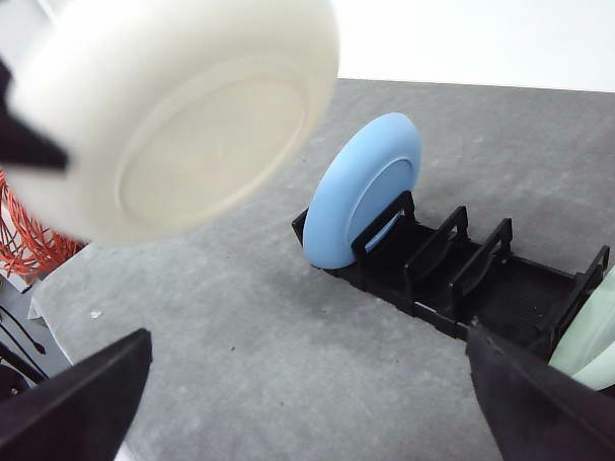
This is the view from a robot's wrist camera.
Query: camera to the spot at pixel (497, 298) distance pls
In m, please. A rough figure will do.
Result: 0.48 metres
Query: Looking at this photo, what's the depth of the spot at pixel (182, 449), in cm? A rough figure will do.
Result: 48 centimetres
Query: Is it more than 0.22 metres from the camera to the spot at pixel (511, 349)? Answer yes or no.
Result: no
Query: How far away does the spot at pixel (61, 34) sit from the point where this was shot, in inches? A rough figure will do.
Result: 7 inches
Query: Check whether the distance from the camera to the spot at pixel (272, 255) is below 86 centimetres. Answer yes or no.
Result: yes
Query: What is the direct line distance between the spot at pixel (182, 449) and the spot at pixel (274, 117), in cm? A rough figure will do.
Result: 38 centimetres
